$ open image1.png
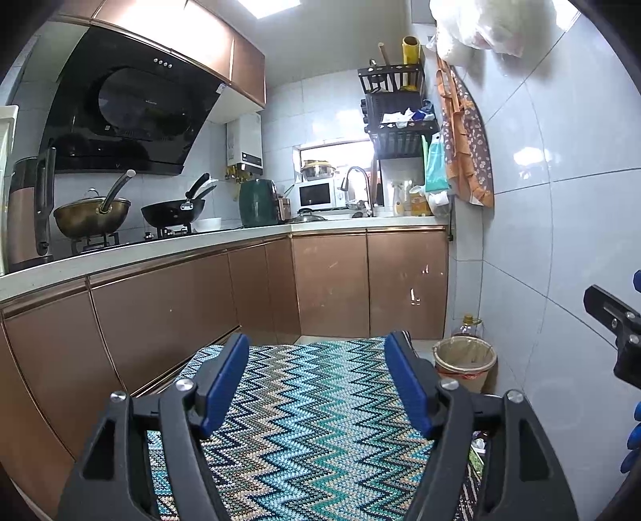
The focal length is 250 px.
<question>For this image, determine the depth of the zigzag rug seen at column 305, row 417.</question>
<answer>15.2 inches.</answer>
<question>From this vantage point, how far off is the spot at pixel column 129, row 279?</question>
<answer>19.2 inches.</answer>
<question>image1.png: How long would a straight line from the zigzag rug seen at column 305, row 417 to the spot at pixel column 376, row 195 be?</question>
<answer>66.1 inches.</answer>
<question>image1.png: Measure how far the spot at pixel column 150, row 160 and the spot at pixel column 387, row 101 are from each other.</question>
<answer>53.7 inches.</answer>
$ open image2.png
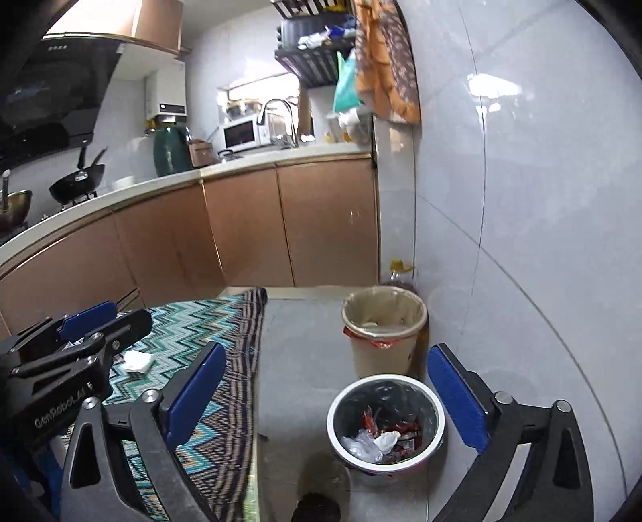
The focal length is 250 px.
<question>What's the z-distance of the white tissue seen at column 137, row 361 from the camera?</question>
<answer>12.7 inches.</answer>
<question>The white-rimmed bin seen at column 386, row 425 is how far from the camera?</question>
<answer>20.8 inches.</answer>
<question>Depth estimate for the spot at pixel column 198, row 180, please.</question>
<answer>43.9 inches.</answer>
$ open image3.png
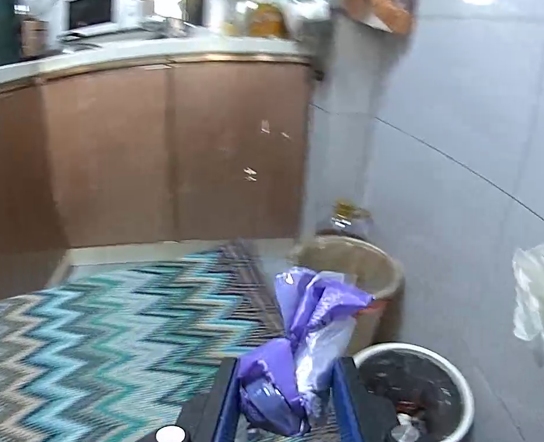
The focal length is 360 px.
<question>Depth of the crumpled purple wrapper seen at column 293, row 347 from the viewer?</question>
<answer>4.6 inches.</answer>
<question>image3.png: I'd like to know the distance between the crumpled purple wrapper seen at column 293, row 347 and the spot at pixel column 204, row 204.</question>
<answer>45.3 inches.</answer>
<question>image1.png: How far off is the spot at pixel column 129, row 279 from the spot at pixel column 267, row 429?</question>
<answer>19.0 inches.</answer>
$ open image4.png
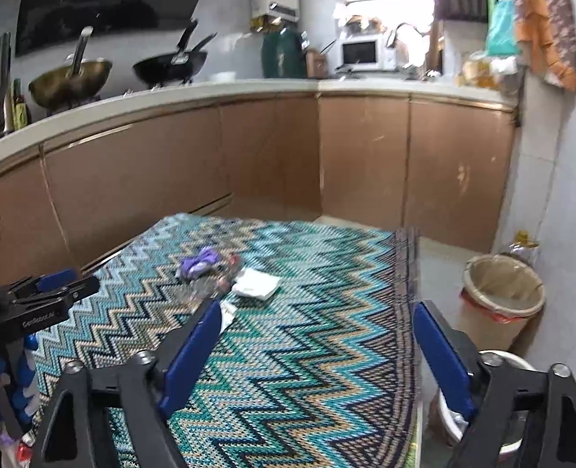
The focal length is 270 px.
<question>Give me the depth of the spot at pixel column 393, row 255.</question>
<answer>17.0 inches.</answer>
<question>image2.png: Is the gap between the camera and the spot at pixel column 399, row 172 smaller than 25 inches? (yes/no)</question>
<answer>No.</answer>
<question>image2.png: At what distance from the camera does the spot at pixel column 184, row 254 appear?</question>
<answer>41.3 inches.</answer>
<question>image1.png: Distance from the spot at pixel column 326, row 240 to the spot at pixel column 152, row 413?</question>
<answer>52.9 inches.</answer>
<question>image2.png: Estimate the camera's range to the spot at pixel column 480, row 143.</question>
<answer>10.9 inches.</answer>
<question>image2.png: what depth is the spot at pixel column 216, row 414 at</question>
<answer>10.2 inches.</answer>
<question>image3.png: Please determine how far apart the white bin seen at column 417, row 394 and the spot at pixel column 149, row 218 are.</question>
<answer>40.0 inches.</answer>
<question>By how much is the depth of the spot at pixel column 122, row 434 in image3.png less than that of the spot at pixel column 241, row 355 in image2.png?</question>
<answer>3.9 inches.</answer>
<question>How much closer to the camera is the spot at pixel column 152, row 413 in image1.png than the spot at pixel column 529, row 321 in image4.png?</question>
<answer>19.4 inches.</answer>
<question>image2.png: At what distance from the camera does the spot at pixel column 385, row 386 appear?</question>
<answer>21.0 inches.</answer>
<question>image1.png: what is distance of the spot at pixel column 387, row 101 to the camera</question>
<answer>46.4 inches.</answer>
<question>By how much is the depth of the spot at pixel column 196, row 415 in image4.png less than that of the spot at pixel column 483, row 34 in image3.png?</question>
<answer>10.9 inches.</answer>
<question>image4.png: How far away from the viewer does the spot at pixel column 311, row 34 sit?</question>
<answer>60.3 inches.</answer>
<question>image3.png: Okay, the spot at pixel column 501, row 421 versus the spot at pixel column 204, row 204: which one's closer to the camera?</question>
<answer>The spot at pixel column 501, row 421.</answer>
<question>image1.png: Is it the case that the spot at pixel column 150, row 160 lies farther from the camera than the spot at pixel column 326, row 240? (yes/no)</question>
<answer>No.</answer>
